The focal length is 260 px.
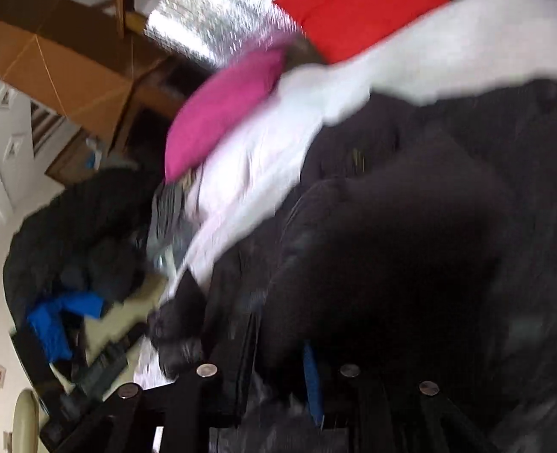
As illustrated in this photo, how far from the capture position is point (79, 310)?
56.5cm

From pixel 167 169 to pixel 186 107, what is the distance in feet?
0.583

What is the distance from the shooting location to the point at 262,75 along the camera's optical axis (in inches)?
20.02

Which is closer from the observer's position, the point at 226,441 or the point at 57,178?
the point at 226,441

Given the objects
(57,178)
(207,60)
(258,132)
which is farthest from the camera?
(57,178)

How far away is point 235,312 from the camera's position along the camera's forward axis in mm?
297

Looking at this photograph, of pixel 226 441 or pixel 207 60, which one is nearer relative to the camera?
pixel 226 441

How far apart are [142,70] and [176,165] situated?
0.492 meters

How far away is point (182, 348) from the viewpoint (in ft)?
0.946

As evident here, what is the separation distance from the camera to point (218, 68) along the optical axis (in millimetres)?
860

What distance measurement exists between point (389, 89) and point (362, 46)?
11.98 inches

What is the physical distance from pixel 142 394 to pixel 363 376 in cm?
6.8

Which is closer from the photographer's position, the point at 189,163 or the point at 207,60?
the point at 189,163

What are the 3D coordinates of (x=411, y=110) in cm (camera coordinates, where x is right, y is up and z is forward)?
(13.3, 12.0, 22.2)

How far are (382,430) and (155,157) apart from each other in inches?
37.64

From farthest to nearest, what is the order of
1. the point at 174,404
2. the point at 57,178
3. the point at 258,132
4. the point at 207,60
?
the point at 57,178, the point at 207,60, the point at 258,132, the point at 174,404

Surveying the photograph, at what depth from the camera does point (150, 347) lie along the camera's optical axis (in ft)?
1.876

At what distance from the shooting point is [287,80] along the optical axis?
0.549m

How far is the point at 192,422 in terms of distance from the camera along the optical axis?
0.161 feet

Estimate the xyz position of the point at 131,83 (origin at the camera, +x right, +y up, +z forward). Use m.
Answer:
(-0.506, 0.516, 0.721)

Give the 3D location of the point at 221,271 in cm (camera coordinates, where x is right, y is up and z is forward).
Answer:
(-8.1, -6.2, 36.0)

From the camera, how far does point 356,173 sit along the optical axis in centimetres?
24.7

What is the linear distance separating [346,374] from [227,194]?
59.8 centimetres
